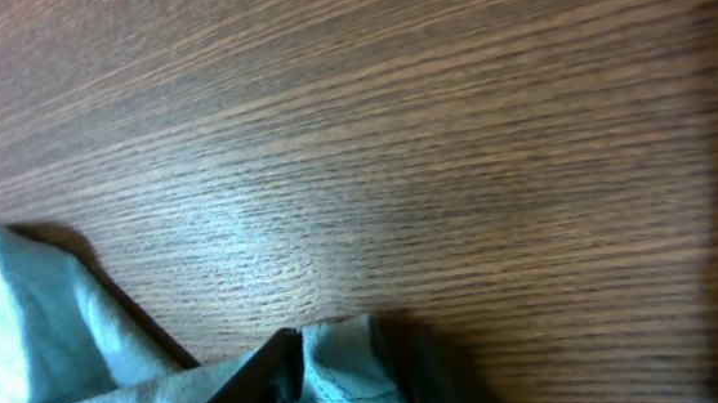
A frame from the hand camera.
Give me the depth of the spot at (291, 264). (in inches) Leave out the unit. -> 4.4
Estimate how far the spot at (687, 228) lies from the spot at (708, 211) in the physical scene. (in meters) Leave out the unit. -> 0.005
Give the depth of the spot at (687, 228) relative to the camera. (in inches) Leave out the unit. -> 3.1
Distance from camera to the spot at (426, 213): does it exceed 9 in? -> nope
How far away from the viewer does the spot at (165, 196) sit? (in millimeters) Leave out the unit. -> 131
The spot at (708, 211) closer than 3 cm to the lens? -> nope
